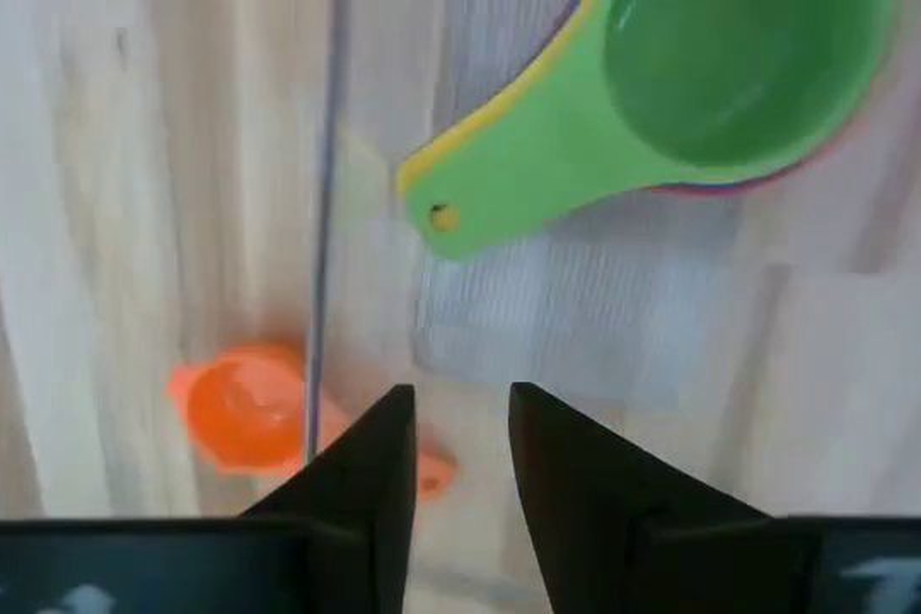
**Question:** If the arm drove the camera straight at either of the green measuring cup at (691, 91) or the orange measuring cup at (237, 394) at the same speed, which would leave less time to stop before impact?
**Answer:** The green measuring cup

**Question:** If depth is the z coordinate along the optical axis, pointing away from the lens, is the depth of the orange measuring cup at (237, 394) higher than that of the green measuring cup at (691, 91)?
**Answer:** Yes

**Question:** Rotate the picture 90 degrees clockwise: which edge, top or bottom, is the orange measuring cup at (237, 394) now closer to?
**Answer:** Top

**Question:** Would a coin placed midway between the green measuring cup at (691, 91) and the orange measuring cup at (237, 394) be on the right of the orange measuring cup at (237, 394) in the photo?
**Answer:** Yes

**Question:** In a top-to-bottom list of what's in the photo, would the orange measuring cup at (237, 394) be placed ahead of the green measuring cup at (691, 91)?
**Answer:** No

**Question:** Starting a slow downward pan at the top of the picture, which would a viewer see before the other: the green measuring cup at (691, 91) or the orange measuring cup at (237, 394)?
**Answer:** The green measuring cup

